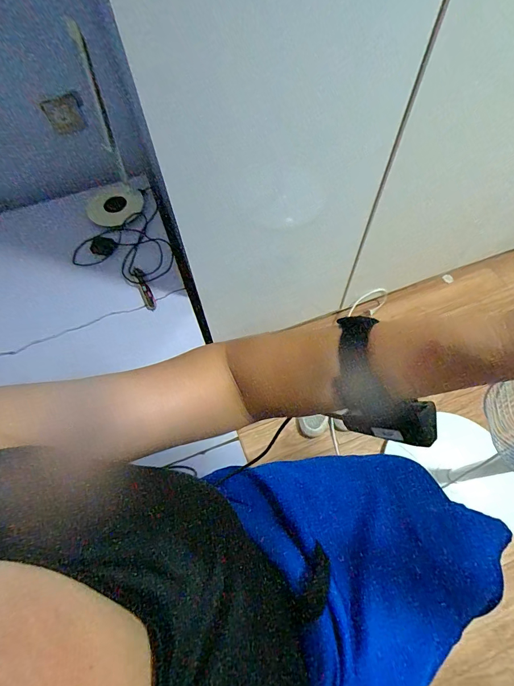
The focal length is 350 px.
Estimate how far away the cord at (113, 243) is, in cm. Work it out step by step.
Opposite edges: (72, 262), (157, 209)
Actual size ≈ 27.3 cm
Size in the image = sqrt((157 - 72)^2 + (262 - 209)^2) = 100 px
Distance from the camera = focal length * actual size / size in the image = 350 * 27.3 / 100 = 95.5 cm
